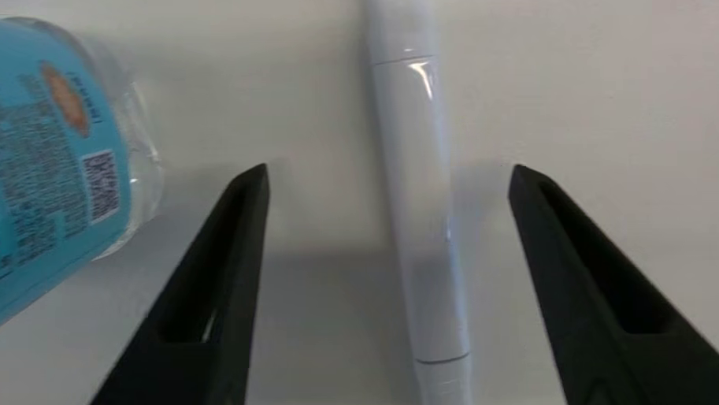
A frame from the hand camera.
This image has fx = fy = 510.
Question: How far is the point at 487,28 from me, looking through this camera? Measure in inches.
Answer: 5.5

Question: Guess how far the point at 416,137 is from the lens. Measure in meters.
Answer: 0.138

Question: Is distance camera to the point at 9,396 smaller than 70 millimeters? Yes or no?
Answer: no

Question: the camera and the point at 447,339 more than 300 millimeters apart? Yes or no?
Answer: no

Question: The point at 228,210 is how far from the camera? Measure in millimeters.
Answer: 113

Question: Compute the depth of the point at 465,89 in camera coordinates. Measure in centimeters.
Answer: 14.3

